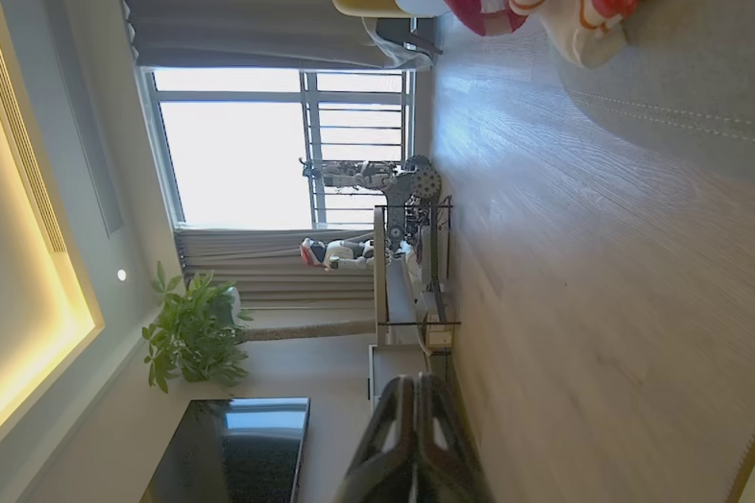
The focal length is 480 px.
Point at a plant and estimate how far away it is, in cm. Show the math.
Location: (192, 337)
Edges: (193, 382), (197, 274)
Size in the image = sqrt((197 - 193)**2 + (382 - 274)**2) = 108 px
Real size ~ 78.7 cm
Distance = focal length * real size / size in the image = 480 * 78.7 / 108 = 349.8 cm
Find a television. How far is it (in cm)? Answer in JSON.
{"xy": [219, 491], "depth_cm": 241.1}
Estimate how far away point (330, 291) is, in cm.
383.6
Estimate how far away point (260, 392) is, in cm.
310.1
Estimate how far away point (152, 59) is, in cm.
349.5
